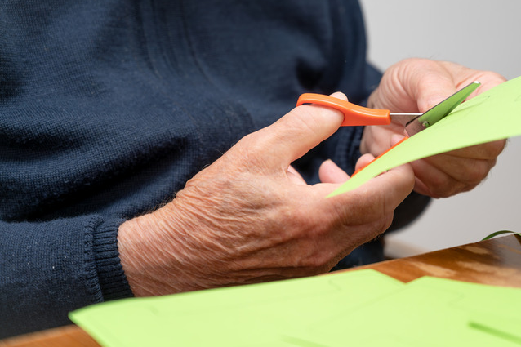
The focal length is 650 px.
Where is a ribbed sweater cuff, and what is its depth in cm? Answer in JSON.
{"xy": [109, 262], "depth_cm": 38.5}
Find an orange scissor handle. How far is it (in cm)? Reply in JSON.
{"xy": [349, 110], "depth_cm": 39.3}
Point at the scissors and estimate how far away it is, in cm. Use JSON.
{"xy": [388, 116], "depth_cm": 41.2}
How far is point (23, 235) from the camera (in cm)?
39.9
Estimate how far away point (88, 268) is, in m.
0.38
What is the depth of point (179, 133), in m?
0.48
